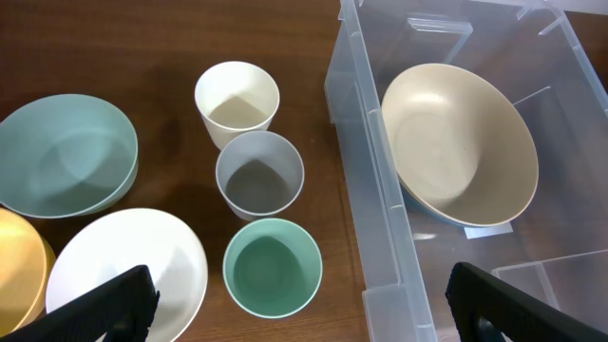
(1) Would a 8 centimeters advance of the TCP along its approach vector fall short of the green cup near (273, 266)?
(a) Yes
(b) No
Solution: (a)
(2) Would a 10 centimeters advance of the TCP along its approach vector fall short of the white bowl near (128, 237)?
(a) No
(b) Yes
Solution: (b)
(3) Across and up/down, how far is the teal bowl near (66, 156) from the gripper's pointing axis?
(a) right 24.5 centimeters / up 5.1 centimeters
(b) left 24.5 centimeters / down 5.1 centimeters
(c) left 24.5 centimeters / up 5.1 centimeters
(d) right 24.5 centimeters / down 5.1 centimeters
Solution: (b)
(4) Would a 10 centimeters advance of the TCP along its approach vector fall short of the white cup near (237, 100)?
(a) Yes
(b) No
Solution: (a)
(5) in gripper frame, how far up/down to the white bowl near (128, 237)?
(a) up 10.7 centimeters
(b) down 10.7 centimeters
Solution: (b)
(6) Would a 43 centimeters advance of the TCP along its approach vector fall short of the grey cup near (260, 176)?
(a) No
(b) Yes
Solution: (a)
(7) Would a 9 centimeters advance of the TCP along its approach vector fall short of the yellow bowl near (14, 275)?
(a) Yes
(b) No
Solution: (a)
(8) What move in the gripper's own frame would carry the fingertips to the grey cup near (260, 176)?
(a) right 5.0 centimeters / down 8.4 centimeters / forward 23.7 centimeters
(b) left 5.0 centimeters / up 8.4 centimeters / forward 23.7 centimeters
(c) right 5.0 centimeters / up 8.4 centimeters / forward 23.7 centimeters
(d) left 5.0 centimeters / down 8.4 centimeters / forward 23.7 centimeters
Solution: (d)
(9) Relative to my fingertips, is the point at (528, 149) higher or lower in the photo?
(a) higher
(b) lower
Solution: (a)
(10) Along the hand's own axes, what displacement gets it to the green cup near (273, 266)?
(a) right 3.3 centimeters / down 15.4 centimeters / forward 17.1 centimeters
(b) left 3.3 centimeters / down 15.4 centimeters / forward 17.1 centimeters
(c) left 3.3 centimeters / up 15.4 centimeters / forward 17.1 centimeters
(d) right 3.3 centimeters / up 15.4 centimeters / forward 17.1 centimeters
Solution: (b)
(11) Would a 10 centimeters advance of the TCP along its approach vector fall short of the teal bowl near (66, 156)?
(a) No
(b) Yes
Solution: (b)
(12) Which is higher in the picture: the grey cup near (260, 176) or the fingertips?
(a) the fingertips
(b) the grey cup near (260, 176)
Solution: (b)
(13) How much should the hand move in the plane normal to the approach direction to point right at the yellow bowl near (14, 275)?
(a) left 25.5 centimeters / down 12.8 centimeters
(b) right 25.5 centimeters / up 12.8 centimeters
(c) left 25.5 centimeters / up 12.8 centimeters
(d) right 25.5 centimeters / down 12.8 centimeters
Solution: (a)
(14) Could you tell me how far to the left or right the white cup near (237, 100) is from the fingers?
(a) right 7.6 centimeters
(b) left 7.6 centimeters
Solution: (b)
